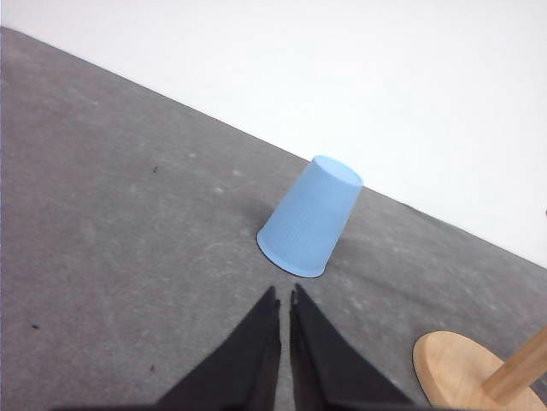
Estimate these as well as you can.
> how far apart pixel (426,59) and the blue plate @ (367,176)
This image doesn't seem to have a blue plate in it.
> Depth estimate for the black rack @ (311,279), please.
This photo doesn't show any black rack.
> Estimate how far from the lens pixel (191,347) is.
0.267 metres
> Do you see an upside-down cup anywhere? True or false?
True
